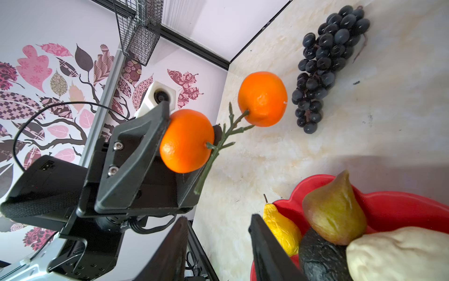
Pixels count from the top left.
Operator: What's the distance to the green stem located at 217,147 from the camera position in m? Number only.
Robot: 0.114
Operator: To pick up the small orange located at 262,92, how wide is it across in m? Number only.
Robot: 0.039
